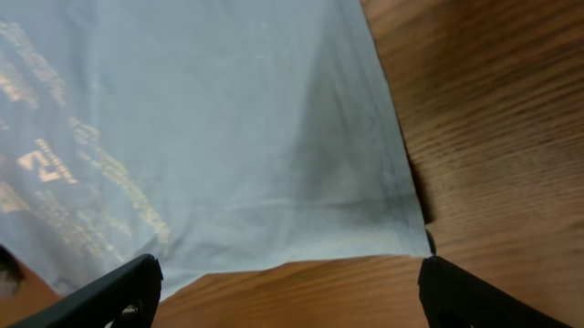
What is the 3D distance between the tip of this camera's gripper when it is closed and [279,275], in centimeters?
19.3

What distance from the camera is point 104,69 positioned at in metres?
0.218

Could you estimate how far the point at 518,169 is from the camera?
151mm

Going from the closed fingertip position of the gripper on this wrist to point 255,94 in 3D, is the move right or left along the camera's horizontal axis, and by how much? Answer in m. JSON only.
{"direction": "left", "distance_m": 0.021}

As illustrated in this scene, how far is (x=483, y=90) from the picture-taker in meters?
0.139

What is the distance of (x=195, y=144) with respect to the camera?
0.736 feet

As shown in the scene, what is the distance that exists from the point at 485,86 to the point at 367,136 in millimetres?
62

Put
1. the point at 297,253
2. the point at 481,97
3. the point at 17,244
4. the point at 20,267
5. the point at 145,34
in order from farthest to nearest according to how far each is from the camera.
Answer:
the point at 20,267 > the point at 17,244 > the point at 297,253 > the point at 145,34 > the point at 481,97

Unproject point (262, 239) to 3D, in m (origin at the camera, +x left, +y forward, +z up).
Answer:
(0.023, 0.255, -0.066)

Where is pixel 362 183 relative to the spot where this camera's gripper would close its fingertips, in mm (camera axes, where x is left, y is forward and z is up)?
(-47, 95, 21)

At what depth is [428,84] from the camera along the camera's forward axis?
146mm

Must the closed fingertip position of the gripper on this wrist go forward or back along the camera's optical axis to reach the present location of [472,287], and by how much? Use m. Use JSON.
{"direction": "back", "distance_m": 0.025}

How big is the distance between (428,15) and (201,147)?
0.550ft

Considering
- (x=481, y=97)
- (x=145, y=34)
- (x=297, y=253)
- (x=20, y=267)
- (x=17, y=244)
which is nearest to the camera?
(x=481, y=97)

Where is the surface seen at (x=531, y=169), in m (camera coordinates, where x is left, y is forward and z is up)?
(-0.123, 0.149, -0.003)

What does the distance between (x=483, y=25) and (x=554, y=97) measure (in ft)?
0.150

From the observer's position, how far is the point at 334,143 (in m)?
0.182

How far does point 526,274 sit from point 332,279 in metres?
0.133

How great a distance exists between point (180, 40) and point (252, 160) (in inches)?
3.55

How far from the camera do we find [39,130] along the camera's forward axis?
0.292 m

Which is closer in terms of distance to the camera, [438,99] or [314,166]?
[438,99]

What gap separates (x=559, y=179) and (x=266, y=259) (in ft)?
0.697

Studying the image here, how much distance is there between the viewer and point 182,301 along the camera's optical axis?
0.382 metres

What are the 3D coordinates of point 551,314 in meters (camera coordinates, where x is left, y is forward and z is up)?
(-0.169, 0.190, -0.098)

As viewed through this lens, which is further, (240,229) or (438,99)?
(240,229)

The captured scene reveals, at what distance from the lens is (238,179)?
0.745 ft
